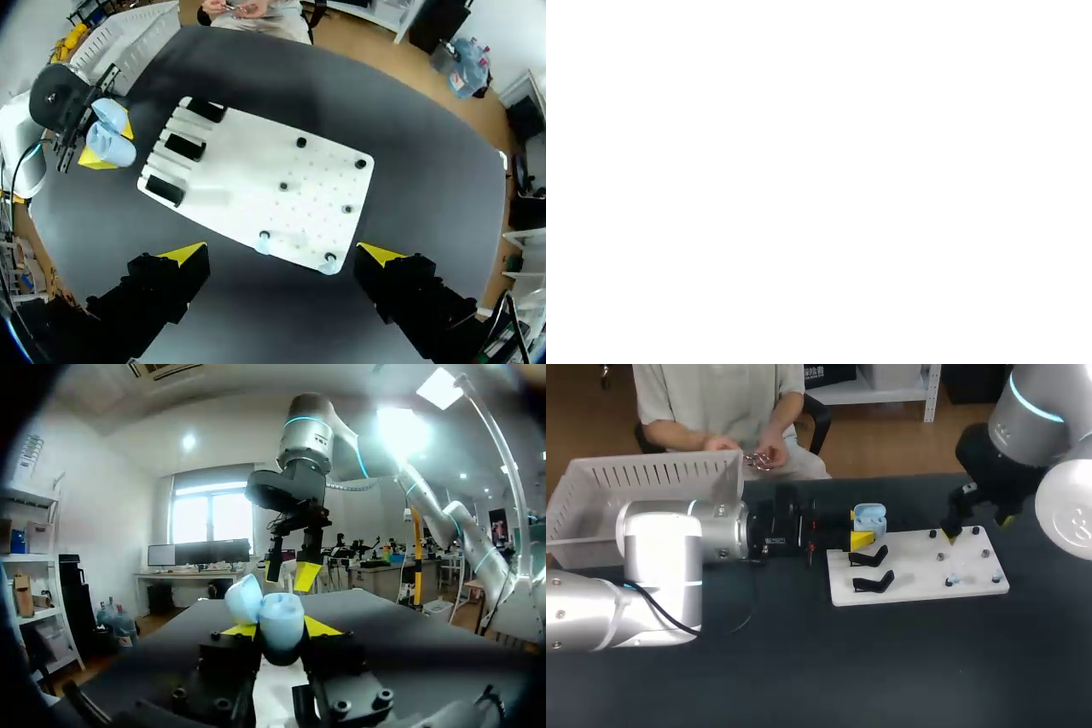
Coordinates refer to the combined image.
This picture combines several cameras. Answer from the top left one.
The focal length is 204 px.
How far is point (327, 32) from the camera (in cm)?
128.6
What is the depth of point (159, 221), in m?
0.230
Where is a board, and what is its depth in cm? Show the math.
Pixel: (272, 188)
Edges: (235, 240), (276, 122)
Apparent size = √((276 - 235)² + (240 - 122)²) = 125 px
Real size ≈ 15.7 cm
Depth = focal length × real size / apparent size = 204 × 15.7 / 125 = 25.6 cm
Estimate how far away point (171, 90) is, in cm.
28.2
